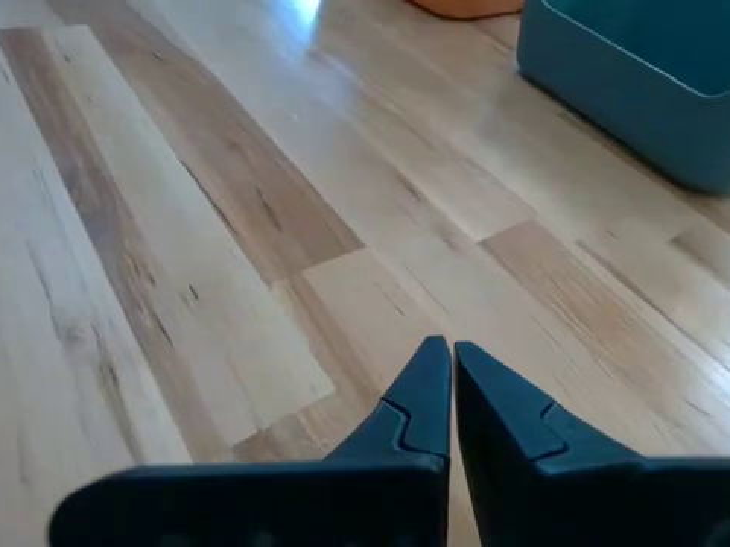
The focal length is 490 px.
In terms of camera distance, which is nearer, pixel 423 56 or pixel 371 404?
pixel 371 404

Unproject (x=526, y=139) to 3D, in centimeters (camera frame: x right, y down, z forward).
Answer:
(9.5, -7.9, 28.1)

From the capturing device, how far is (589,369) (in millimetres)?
170

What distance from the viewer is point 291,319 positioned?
0.173 meters

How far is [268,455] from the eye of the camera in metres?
0.139

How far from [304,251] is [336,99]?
127 millimetres

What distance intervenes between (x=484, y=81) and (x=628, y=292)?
0.625 feet

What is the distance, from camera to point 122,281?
0.581 ft

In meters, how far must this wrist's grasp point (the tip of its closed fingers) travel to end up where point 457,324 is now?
0.073

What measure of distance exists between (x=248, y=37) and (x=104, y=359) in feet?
0.812

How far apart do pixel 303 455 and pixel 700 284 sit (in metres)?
0.188

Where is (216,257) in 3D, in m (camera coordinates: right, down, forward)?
(-0.054, -0.006, 0.190)

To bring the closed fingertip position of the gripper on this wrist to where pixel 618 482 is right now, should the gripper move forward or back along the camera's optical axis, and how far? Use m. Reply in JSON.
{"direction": "back", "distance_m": 0.068}

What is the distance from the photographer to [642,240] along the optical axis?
227 millimetres

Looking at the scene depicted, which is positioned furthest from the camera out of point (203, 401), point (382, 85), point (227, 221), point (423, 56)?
point (423, 56)

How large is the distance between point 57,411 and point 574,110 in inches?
12.55

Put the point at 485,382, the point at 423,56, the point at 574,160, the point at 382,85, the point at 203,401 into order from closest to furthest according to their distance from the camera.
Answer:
the point at 485,382 → the point at 203,401 → the point at 574,160 → the point at 382,85 → the point at 423,56

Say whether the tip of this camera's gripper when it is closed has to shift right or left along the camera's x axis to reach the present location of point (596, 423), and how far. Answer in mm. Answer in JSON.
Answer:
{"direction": "right", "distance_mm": 55}

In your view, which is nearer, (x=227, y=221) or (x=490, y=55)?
(x=227, y=221)

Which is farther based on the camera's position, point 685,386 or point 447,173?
point 447,173

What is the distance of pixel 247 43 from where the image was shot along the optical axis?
321 mm

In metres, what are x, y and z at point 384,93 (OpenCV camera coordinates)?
(0.012, -0.108, 0.297)

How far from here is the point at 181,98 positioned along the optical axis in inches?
10.42

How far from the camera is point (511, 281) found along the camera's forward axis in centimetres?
19.8

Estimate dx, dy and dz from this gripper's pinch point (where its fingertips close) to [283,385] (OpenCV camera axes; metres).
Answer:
(-0.046, 0.016, 0.048)

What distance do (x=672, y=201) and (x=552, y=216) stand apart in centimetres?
8.2

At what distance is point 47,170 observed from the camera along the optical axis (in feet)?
0.700
